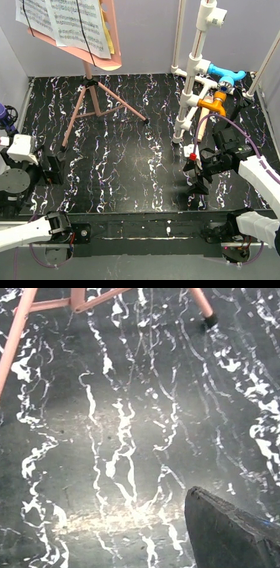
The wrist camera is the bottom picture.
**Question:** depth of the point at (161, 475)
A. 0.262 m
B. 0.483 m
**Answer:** B.

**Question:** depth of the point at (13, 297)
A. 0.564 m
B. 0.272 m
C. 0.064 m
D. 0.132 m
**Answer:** A.

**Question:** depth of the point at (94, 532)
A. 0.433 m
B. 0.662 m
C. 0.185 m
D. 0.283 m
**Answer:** A.

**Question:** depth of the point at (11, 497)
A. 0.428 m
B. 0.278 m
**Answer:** A.

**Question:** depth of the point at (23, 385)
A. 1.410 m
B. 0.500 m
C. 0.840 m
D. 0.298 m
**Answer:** B.

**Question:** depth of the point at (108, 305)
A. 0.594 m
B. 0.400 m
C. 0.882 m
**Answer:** A.

